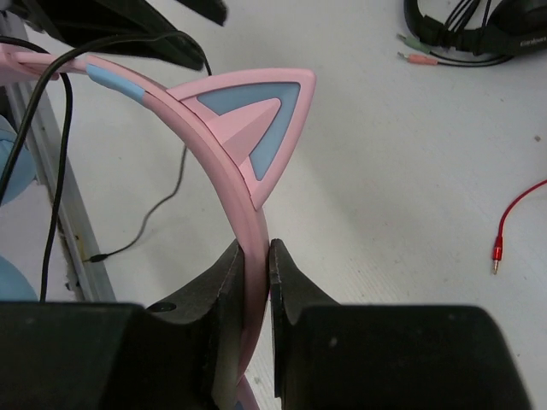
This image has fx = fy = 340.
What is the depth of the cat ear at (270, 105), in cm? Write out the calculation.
Actual size ≈ 4.0 cm
Opposite edges: (220, 143), (313, 73)
Size in pixels = √((313 − 220)² + (143 − 73)²) = 116 px
Depth = focal length × actual size / size in pixels = 340 × 4.0 / 116 = 11.7 cm
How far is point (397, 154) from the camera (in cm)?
36.8
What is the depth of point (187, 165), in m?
0.415
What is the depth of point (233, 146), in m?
0.114
